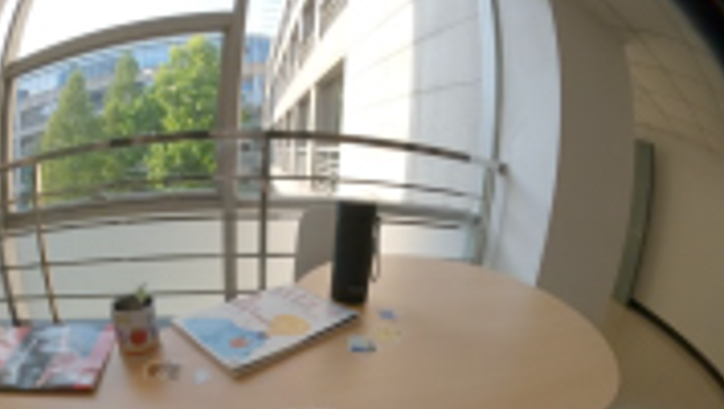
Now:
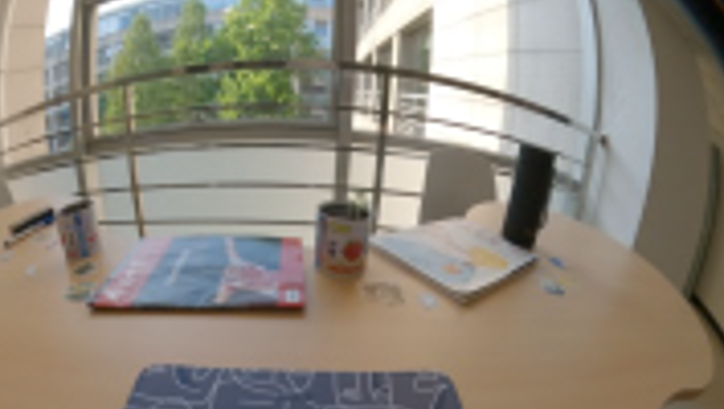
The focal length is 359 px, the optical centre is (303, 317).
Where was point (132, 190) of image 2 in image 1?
[42, 266]
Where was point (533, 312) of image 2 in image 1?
[318, 377]
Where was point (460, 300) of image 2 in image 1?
[232, 374]
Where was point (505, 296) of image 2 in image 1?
[291, 363]
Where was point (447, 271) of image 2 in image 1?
[233, 346]
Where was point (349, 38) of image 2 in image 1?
[232, 107]
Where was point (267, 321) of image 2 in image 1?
[65, 400]
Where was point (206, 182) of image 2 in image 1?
[106, 257]
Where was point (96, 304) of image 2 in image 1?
out of view
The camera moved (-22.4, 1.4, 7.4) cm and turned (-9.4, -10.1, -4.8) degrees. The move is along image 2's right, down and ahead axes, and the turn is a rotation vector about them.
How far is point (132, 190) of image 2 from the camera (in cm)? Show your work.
In image 1: (42, 266)
Lens distortion: too large to triangulate
Depth by eye ≈ 179.2 cm
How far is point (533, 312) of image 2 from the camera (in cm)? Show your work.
In image 1: (318, 377)
Lens distortion: too large to triangulate
Depth by eye ≈ 44.3 cm
